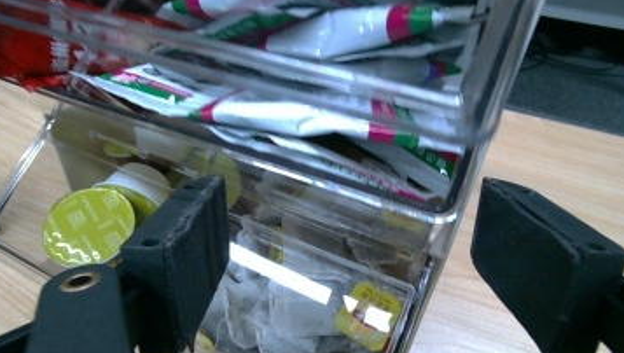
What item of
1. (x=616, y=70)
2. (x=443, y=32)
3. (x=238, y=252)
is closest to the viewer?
(x=443, y=32)

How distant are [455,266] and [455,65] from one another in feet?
0.758

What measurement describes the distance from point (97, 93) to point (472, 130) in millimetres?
116

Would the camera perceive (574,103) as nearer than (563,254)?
No

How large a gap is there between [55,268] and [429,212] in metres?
0.228

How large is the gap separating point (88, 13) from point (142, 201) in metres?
0.139

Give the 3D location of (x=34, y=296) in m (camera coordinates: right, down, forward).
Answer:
(-0.218, 0.094, 0.297)

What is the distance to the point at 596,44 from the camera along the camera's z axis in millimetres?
1786

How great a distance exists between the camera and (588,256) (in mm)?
64

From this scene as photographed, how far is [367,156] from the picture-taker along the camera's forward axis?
0.105m

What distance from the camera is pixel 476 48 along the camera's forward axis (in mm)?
105

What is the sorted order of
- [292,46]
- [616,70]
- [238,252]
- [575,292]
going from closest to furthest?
[575,292]
[292,46]
[238,252]
[616,70]

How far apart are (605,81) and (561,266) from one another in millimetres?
2053

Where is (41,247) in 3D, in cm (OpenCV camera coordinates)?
(-16.5, 4.3, 23.2)

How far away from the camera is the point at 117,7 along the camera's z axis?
0.142m

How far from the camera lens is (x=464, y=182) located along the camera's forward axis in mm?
88

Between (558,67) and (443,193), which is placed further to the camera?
(558,67)

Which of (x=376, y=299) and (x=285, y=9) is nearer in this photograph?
(x=285, y=9)

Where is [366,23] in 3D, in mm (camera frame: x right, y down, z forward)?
(17, -48, 121)

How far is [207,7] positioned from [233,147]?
6.9 cm

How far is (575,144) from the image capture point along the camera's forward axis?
0.397 m

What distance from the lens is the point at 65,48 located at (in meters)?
0.131

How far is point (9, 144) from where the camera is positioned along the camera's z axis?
42.8 cm
